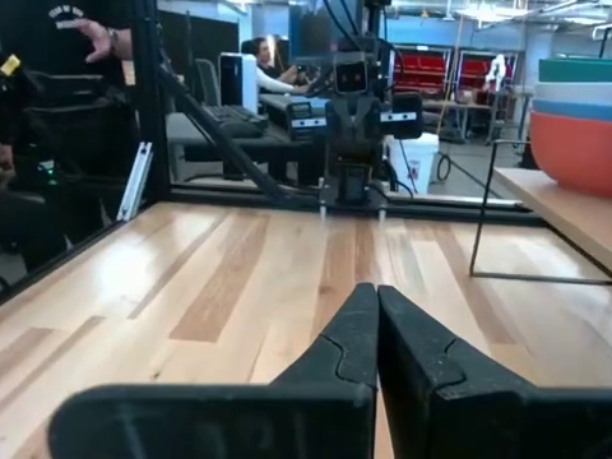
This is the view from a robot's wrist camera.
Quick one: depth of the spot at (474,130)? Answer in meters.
4.138 m
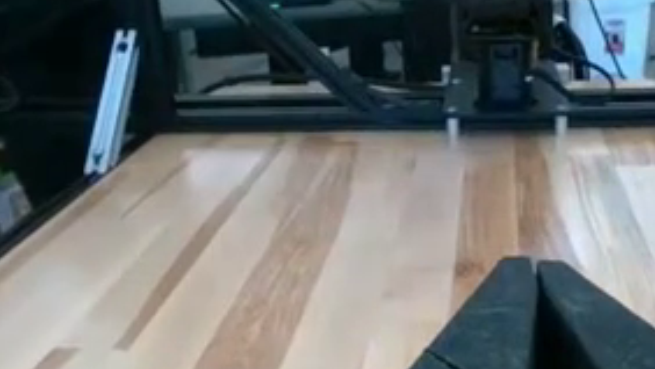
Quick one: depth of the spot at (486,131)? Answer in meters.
0.730 m
